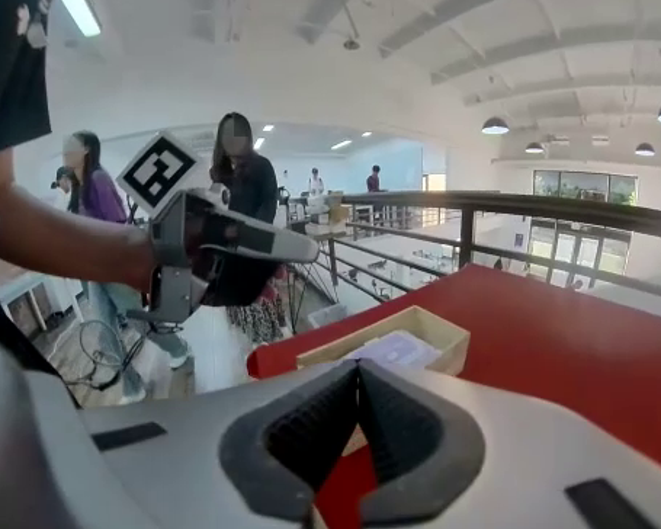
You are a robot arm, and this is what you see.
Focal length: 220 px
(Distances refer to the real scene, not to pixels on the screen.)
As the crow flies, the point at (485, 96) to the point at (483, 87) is 0.28 m.
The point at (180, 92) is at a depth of 2.38 m.
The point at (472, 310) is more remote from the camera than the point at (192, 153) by 0.32 m.
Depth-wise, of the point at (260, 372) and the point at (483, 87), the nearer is the point at (260, 372).
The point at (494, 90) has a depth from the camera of 3.47 m.
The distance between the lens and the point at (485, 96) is 3.70 m.
